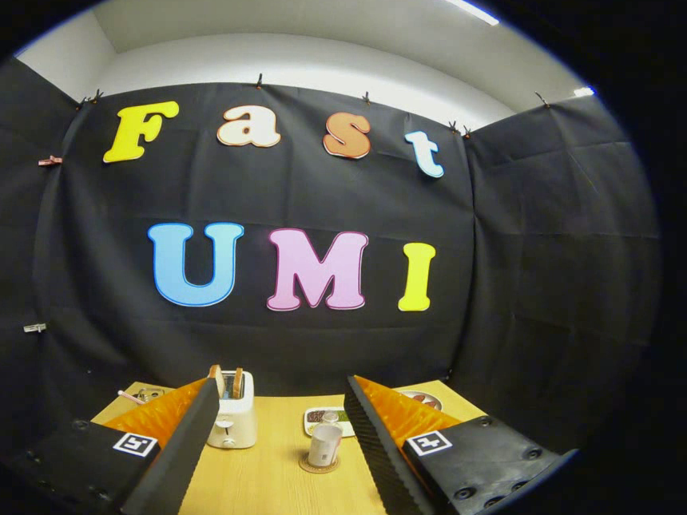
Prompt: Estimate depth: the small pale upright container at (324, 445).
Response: Depth: 37.4 cm.

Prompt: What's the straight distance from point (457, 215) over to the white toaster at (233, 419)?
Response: Close to 125.4 cm.

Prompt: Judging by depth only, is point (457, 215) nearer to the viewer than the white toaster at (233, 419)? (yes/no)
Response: No.

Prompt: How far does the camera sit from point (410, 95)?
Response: The depth is 123.9 cm.

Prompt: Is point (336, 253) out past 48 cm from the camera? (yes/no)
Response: Yes.

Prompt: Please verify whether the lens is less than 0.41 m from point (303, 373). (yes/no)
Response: No.

